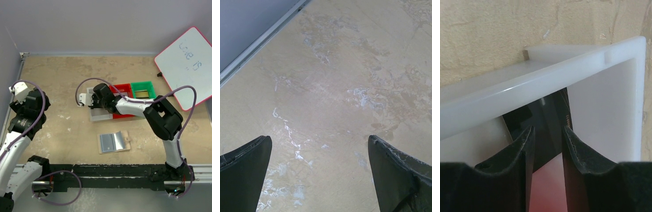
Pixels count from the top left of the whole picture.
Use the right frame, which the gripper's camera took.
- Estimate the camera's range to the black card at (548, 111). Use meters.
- 0.174 m
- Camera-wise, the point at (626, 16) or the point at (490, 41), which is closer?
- the point at (490, 41)
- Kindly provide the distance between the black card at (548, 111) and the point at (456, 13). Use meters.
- 0.101 m
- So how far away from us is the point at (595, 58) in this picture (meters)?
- 0.092 m
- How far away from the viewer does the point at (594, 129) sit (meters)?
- 0.168 m
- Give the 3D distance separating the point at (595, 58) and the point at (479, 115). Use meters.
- 0.060 m
